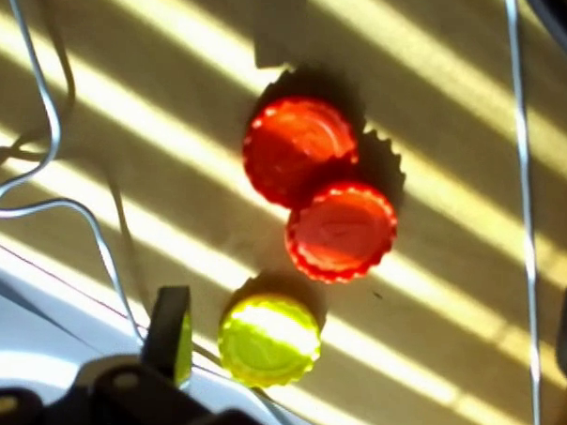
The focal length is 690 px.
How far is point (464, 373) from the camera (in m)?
0.22
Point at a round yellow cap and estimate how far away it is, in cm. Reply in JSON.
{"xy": [268, 341], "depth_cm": 20.7}
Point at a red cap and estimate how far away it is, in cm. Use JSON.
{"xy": [340, 237], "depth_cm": 19.3}
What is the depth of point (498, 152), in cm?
19.4
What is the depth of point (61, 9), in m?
0.17
